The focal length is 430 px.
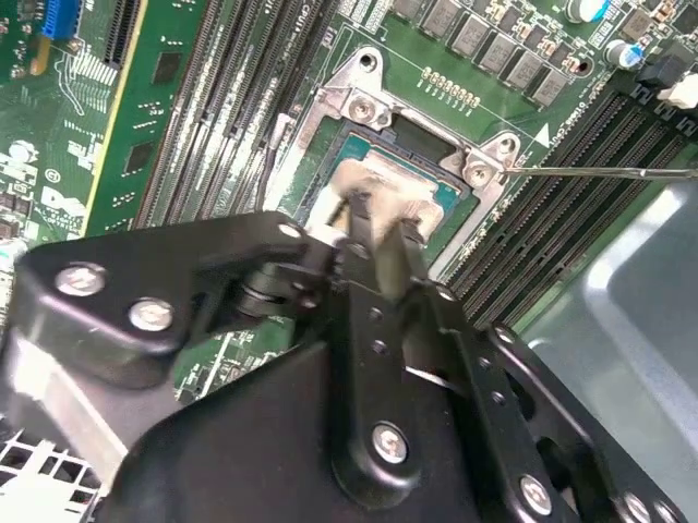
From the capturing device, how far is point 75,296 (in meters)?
0.062

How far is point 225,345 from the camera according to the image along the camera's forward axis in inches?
7.92

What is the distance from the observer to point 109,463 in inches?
2.19

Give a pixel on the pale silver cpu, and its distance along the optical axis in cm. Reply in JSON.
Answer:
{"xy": [384, 178], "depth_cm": 14.9}

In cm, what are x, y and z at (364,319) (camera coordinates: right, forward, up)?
(0.4, 8.7, -1.2)

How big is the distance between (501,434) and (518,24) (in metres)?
0.118

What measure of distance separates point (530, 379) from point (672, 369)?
6.6cm

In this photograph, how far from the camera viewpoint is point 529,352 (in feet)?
0.374

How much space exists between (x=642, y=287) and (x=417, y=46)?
0.387ft

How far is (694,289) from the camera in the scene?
0.460ft

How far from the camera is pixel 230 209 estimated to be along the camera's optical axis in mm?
162

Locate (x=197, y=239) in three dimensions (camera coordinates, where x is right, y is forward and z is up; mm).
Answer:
(-31, 90, 4)

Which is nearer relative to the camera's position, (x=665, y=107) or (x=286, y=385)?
(x=286, y=385)

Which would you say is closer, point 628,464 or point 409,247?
point 628,464

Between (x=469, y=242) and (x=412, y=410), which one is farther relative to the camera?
(x=469, y=242)

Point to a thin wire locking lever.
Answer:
(596,171)

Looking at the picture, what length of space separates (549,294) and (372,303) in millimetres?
120

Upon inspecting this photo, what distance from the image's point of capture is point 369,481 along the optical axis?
0.187 feet

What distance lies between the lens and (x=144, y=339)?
62 mm
